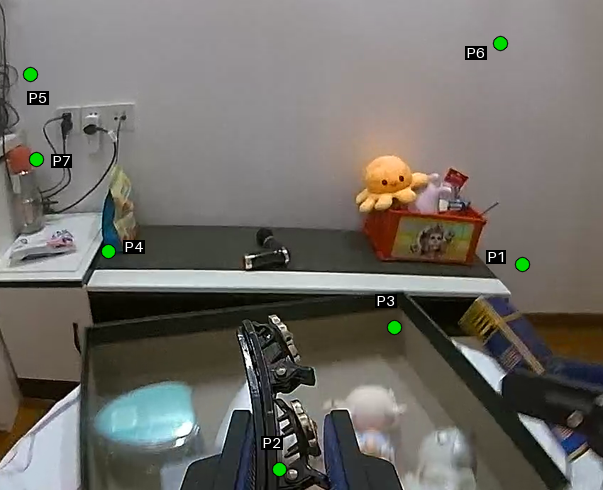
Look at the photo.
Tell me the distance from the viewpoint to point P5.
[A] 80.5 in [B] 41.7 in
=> B
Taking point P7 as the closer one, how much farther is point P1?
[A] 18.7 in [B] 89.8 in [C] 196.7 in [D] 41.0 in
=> A
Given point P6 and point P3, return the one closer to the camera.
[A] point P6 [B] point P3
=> B
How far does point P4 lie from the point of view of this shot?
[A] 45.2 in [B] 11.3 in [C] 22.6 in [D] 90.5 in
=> A
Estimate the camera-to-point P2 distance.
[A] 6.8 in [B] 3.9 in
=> B
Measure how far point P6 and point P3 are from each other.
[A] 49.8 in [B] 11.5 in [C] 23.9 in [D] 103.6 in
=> A
